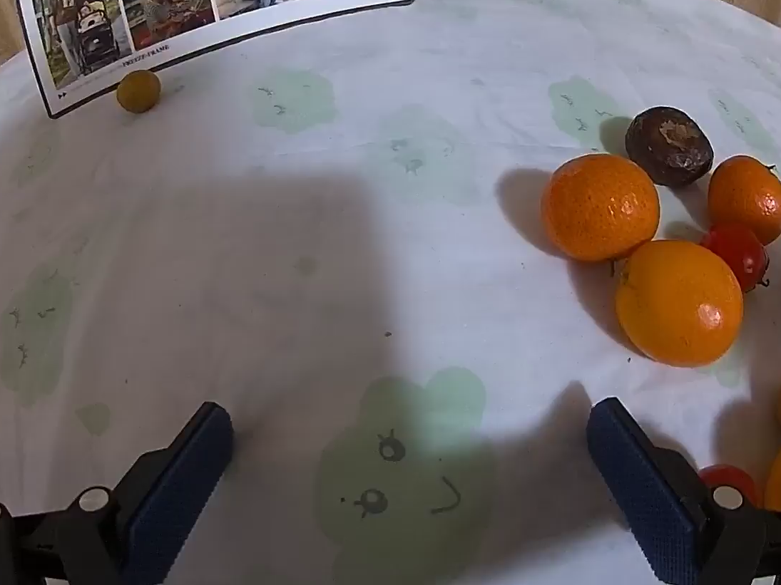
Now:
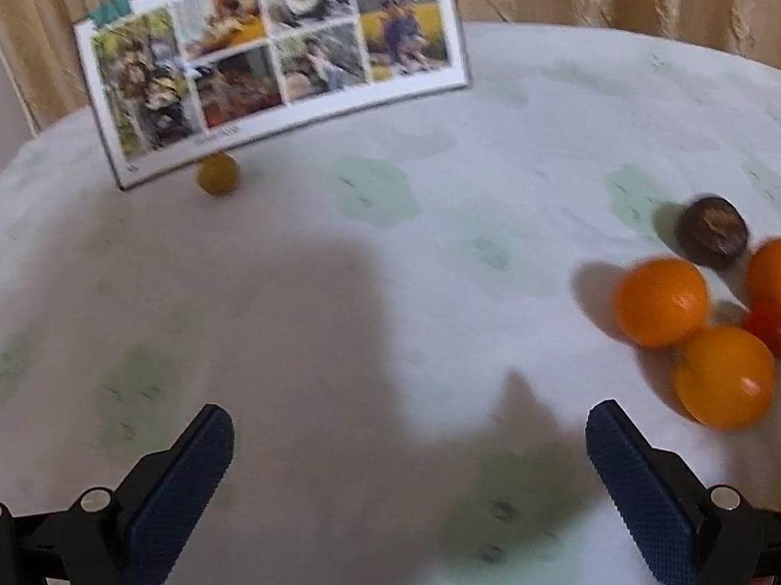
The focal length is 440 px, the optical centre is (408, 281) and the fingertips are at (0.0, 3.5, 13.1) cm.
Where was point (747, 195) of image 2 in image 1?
[713, 125]
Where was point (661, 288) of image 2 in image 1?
[599, 191]
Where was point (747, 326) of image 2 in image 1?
[707, 246]
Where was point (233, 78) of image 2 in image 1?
out of view
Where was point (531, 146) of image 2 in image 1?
[471, 56]
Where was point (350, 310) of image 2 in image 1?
[247, 218]
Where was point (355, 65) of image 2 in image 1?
out of view
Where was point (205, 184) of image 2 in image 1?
[124, 101]
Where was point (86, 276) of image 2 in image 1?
[8, 205]
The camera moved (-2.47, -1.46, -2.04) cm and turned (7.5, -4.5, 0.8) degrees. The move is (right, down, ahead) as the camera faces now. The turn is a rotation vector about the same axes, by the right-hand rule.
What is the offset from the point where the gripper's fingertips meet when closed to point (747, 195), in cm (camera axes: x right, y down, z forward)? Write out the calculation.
Same point in image 1: (713, 125)
Lens distortion: too large to triangulate
Estimated depth ≈ 21.8 cm
Right of the camera ≈ 21.9 cm
Down from the camera ≈ -5.6 cm
From the fingertips = (right, down, depth) - fingertips = (21.9, -5.6, 21.8) - (0.0, 3.5, 13.1) = (21.9, -9.1, 8.7) cm
Is that point where the fingertips would close? no
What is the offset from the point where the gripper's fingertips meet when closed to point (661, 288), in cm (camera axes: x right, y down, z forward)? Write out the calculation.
Same point in image 1: (599, 191)
Lens distortion: too large to triangulate
Estimated depth ≈ 13.7 cm
Right of the camera ≈ 8.9 cm
Down from the camera ≈ 0.2 cm
From the fingertips = (right, down, depth) - fingertips = (8.9, 0.2, 13.7) - (0.0, 3.5, 13.1) = (8.9, -3.3, 0.6) cm
Is that point where the fingertips would close? no
